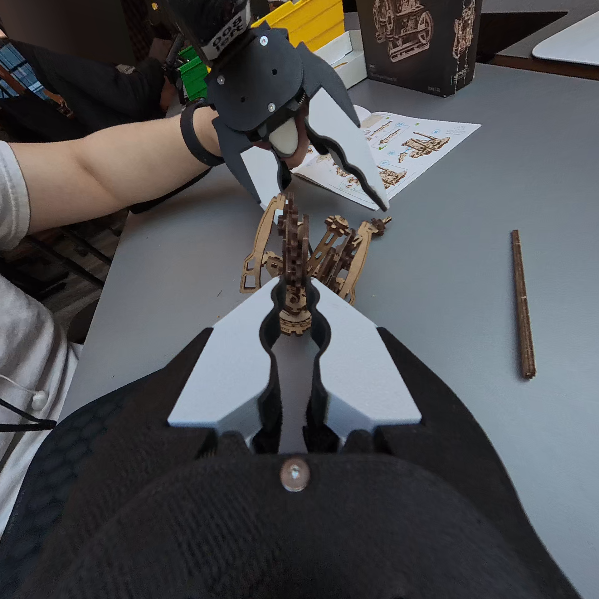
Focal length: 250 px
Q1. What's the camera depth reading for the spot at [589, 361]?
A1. 12.3 centimetres

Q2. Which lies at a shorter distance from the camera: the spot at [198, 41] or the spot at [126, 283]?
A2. the spot at [198, 41]

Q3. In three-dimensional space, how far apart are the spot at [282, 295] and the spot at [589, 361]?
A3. 15.4 centimetres

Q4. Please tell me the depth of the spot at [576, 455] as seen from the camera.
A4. 10.8 centimetres

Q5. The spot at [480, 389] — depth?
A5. 13.2 centimetres

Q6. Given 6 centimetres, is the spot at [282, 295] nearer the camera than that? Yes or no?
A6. no

